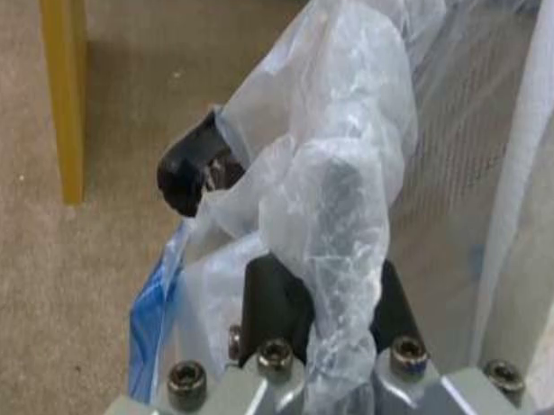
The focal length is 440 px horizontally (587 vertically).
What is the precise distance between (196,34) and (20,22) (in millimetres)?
353

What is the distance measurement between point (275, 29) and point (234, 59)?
0.173 metres

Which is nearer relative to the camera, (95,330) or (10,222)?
(95,330)

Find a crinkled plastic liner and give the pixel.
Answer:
[345,134]

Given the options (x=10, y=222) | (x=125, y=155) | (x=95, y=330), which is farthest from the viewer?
(x=125, y=155)

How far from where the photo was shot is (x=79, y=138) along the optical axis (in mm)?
606

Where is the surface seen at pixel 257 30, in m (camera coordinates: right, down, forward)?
(-0.047, -0.315, 1.074)

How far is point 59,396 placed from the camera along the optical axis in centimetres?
43.6

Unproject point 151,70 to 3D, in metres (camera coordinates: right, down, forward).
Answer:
(-0.244, -0.200, 0.876)

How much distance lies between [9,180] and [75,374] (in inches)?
11.10

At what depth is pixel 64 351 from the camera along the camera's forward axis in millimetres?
469

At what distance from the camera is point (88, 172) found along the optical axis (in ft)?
2.162

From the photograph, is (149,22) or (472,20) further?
(149,22)

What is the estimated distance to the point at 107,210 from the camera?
2.022 ft

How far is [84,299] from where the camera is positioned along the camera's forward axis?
0.517m

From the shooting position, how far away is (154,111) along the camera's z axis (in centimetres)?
78.9

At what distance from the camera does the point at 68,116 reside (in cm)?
55.0

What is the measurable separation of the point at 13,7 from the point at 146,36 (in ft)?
0.894
